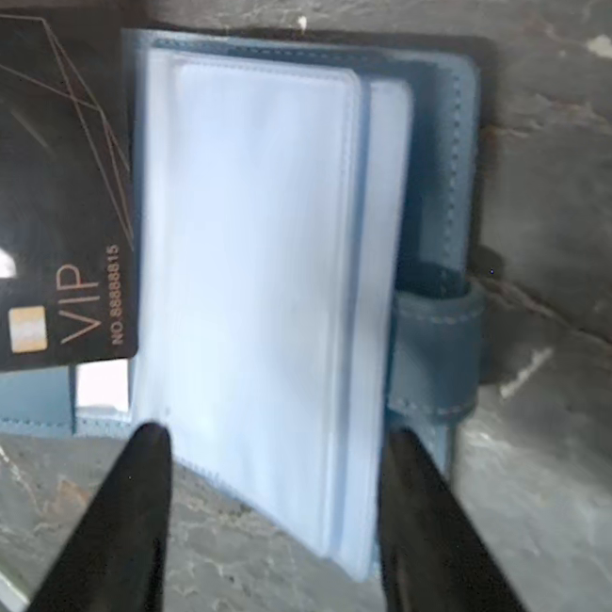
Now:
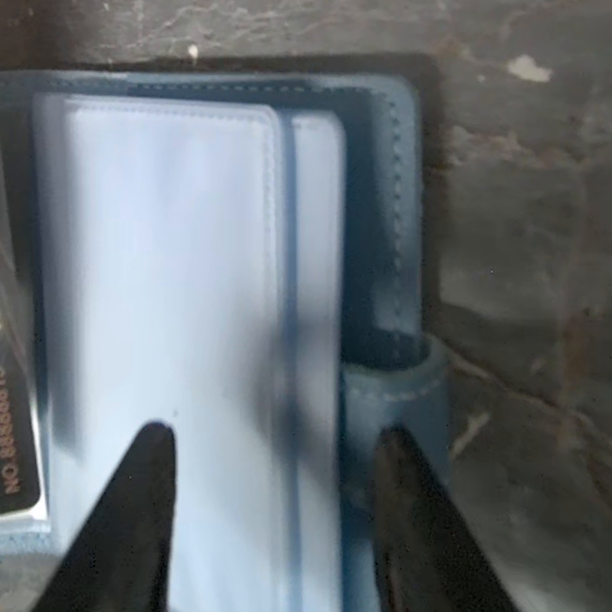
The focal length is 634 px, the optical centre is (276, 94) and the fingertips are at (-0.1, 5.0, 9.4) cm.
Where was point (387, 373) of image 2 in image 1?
[434, 300]
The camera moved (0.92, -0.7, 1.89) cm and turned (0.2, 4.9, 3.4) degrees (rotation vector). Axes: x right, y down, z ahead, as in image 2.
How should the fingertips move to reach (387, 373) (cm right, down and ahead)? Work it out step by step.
Match in image 1: (434, 300)
Lens distortion: small
Without the rotation = (434, 300) rotated by (-0.2, -4.9, -3.4) degrees = (389, 291)
Disparity in y = 291 - 373 = -82 px
Pixels from centre = 291 - 94 = 197 px
Depth = (focal length × move down - pixels from centre × move ahead) / disparity = (634 × (-0.7) - 197 × 1.89) / (-82) = (-443.8 - 372.33) / (-82) = -816.13 / (-82) = 10.0 cm
Right of the camera ≈ 1.8 cm
Down from the camera ≈ 4.1 cm
From the fingertips = (right, down, depth) - fingertips = (1.8, 4.1, 10.0) - (-0.1, 5.0, 9.4) = (1.9, -0.9, 0.6) cm
Between the fingers? maybe
